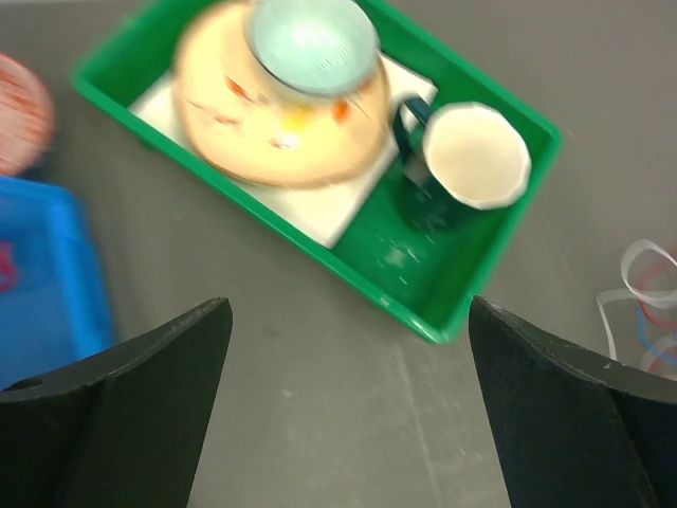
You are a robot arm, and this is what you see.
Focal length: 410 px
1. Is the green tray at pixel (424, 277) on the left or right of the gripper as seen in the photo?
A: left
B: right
B
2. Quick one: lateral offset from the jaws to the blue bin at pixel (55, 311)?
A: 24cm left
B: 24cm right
A
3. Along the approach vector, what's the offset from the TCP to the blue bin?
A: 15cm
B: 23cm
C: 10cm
C
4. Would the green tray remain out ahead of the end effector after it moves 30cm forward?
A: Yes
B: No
B
